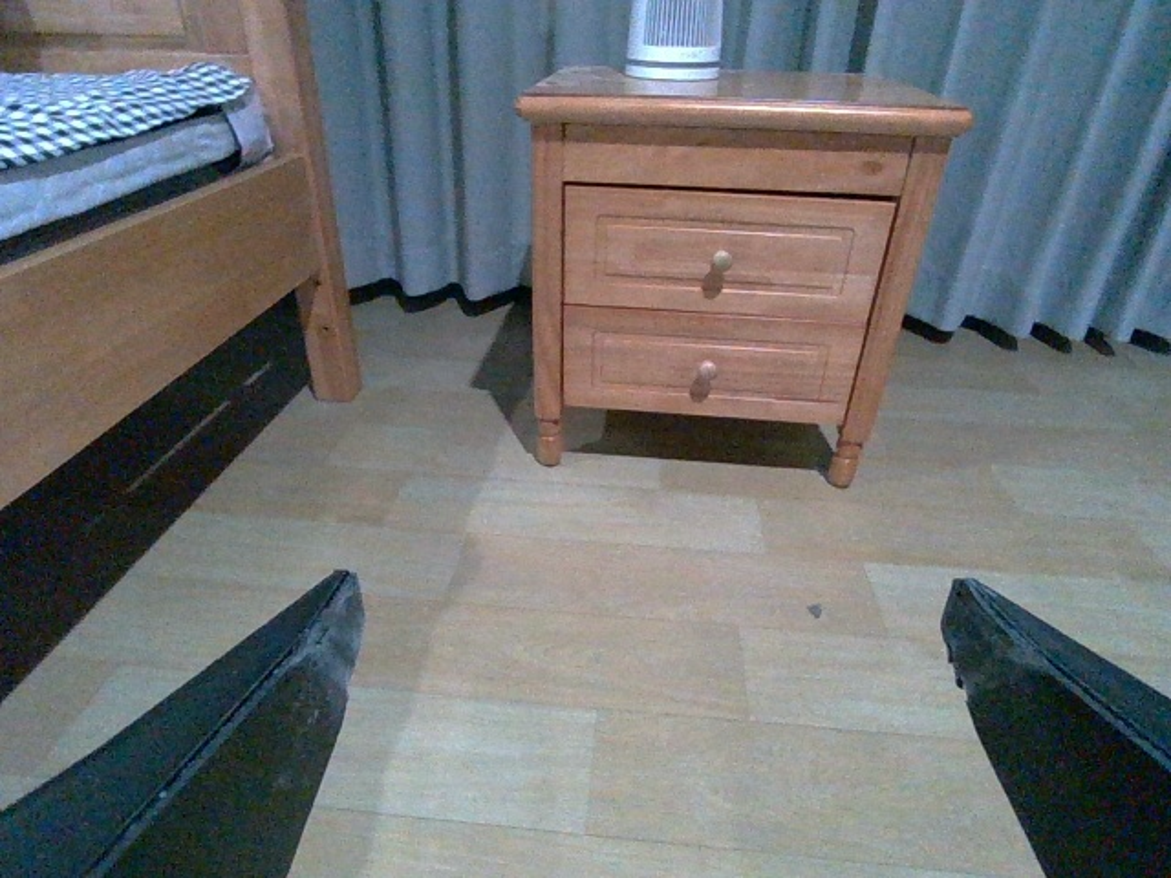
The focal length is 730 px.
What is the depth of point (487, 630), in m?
0.764
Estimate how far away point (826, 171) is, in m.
0.774
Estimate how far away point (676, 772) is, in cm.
62.3
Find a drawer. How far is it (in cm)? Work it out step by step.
Position in the image: (802, 256)
Edge pixels: (566, 245), (880, 262)
Span in the image = sqrt((880 - 566)^2 + (262 - 245)^2) = 314 px
Real span ≈ 35.4 cm
Distance = focal length * real span / span in the image = 730 * 35.4 / 314 = 82.3 cm
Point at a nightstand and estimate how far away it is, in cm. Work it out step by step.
Position in the image: (729, 227)
Edge pixels: (532, 257), (910, 285)
Span in the image = sqrt((910 - 532)^2 + (285 - 257)^2) = 379 px
Real span ≈ 42.9 cm
Distance = focal length * real span / span in the image = 730 * 42.9 / 379 = 82.6 cm
